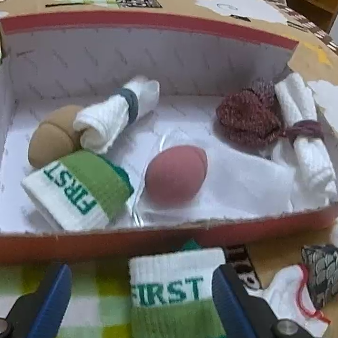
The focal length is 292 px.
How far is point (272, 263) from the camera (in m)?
0.196
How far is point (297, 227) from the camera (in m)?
0.191
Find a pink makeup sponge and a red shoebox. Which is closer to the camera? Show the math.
Pink makeup sponge: at (176, 173), depth ≈ 18.8 cm
Red shoebox: at (161, 237), depth ≈ 15.8 cm
Depths: 15.8 < 18.8
Answer: red shoebox
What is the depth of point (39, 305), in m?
0.087
